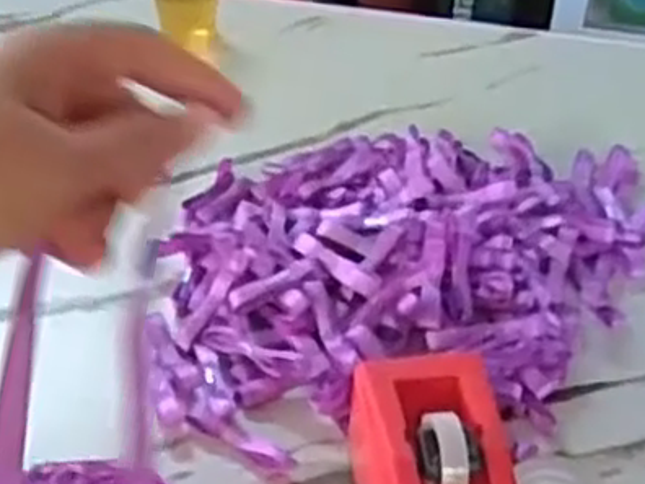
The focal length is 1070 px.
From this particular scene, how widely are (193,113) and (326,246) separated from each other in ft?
0.949

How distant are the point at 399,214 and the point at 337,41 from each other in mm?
322

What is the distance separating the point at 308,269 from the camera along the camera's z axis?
590 mm

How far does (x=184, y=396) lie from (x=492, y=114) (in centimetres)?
37.0

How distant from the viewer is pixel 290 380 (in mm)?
558

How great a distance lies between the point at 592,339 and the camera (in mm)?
605

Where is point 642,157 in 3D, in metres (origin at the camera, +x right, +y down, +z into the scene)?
(0.216, -0.057, 0.753)

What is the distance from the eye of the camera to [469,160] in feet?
2.422

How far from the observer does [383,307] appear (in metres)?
0.576

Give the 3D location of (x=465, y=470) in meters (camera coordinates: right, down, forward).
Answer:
(0.058, 0.094, 0.443)

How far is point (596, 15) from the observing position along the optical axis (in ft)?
5.755

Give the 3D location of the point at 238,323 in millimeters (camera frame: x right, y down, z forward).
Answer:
(-47, 45, 592)

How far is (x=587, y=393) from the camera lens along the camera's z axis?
0.582 meters

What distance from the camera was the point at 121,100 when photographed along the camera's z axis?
319 millimetres

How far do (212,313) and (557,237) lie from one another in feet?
0.699

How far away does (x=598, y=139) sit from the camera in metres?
0.774

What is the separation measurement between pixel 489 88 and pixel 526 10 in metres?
1.196

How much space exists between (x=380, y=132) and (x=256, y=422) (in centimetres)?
28.1
